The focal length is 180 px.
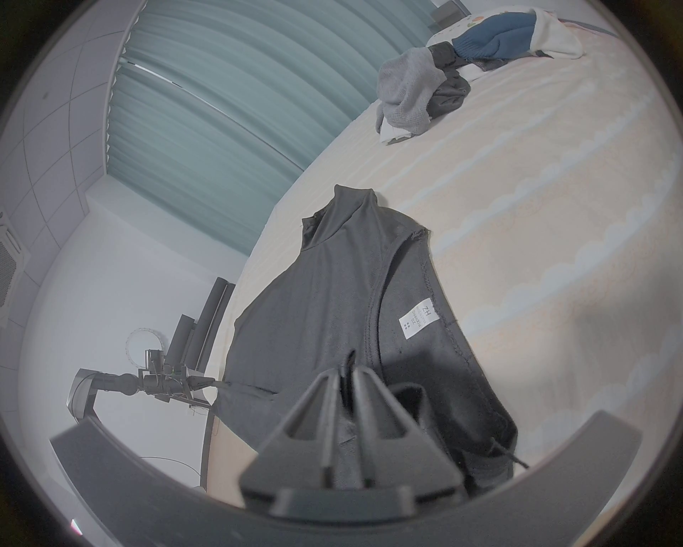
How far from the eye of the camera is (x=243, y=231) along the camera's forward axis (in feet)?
7.258

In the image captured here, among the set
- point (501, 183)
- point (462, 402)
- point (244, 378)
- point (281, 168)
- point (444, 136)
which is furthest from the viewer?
point (281, 168)

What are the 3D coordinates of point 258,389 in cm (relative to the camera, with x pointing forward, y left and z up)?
(25.1, 13.4, -18.6)

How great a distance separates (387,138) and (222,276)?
8.370 feet

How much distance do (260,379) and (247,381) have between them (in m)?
0.071

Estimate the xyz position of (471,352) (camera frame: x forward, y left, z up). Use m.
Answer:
(0.094, -0.081, -0.049)

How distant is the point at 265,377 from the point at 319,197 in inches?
18.34

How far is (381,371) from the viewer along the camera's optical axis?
131 mm

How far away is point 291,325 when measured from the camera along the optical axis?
27.4 centimetres

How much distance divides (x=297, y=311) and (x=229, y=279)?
2.447 metres

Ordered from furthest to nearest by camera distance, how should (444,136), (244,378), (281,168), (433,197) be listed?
(281,168)
(244,378)
(444,136)
(433,197)

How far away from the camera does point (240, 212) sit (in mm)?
1957

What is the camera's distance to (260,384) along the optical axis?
263 millimetres

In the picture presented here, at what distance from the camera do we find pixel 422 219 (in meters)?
0.179

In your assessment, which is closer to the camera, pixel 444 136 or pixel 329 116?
pixel 444 136

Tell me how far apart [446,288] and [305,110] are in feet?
5.410

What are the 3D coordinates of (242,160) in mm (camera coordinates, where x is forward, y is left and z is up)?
(1456, 940, 1083)

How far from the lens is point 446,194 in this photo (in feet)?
0.547

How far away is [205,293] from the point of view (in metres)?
2.036

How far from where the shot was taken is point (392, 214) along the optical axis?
0.656ft

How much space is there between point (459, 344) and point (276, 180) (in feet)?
6.326

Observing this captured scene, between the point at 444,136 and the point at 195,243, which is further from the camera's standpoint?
the point at 195,243

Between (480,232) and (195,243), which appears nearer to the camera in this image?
(480,232)
